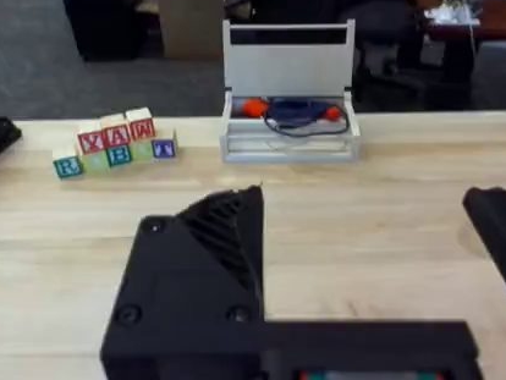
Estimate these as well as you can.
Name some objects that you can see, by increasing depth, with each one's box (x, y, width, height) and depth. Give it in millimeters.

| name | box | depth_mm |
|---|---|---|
| wooden letter block | [77, 122, 28, 32] | 564 |
| wooden letter block | [53, 147, 31, 33] | 566 |
| wooden letter block | [100, 114, 31, 34] | 571 |
| wooden letter block | [126, 108, 29, 33] | 583 |
| wooden letter block | [79, 150, 31, 22] | 583 |
| wooden letter block | [106, 145, 26, 21] | 592 |
| wooden letter block | [152, 130, 25, 29] | 602 |
| wooden letter block | [130, 139, 24, 22] | 605 |
| white box | [220, 21, 141, 142] | 642 |

